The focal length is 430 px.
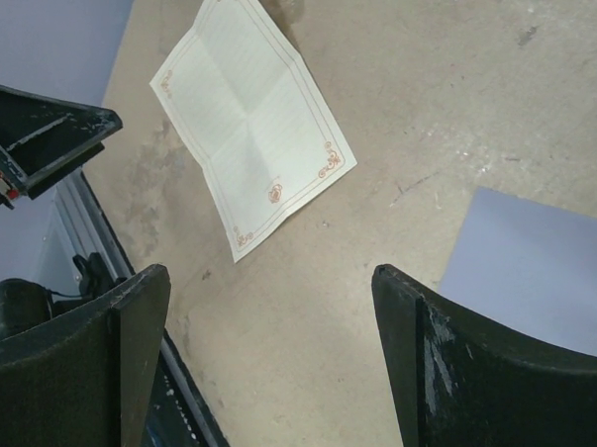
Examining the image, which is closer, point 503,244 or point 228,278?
point 503,244

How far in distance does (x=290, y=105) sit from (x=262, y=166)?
0.054 meters

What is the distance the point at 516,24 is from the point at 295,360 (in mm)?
254

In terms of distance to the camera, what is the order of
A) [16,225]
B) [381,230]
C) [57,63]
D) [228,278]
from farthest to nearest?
[16,225] > [57,63] > [228,278] > [381,230]

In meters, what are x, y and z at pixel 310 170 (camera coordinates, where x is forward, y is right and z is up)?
(0.320, 0.008, 0.039)

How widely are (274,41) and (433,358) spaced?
0.302 meters

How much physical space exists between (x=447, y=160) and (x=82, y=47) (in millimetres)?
541

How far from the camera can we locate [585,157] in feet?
0.674

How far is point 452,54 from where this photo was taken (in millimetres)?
251

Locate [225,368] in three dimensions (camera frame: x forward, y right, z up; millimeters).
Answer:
(378, -66, -129)

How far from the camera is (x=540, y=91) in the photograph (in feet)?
0.721

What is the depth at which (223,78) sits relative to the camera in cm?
38.0

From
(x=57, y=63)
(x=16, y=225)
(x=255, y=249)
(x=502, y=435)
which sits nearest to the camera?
(x=502, y=435)

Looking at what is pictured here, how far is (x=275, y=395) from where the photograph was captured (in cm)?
33.4

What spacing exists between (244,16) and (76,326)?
0.321 metres

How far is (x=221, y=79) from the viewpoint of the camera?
1.253ft

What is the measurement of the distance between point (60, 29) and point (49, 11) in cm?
2.4

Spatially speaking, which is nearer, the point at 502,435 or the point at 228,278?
the point at 502,435

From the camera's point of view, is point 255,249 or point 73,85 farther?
point 73,85

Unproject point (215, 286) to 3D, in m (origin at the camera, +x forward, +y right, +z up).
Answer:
(0.392, -0.077, -0.058)

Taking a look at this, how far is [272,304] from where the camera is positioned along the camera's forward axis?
34.1 cm

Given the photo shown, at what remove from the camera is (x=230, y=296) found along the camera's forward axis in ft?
1.240

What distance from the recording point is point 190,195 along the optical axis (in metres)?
0.426
